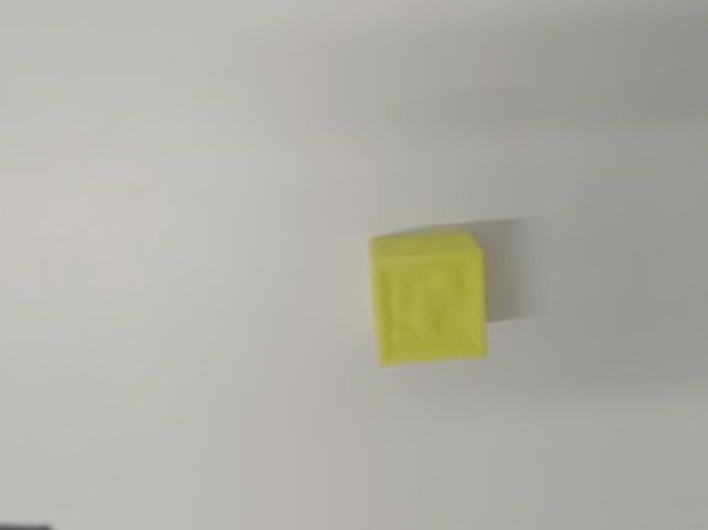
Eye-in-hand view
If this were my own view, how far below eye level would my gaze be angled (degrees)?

78

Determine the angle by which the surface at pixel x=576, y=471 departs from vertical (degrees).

90

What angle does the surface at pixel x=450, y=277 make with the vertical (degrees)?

88

